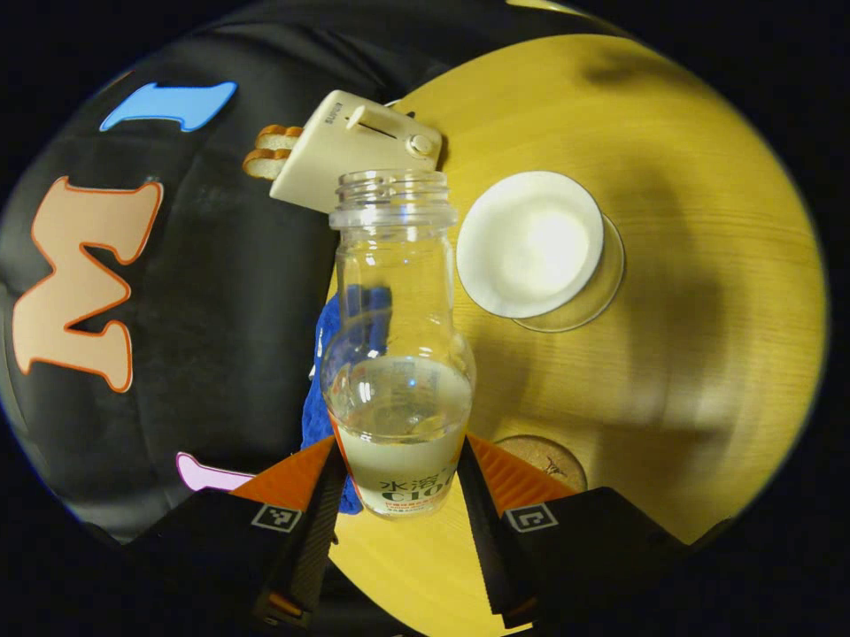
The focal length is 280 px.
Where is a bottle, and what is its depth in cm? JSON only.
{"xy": [397, 353], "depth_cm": 8.6}
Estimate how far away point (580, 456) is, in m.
0.127
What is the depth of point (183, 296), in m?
0.322
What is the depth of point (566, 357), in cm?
15.2
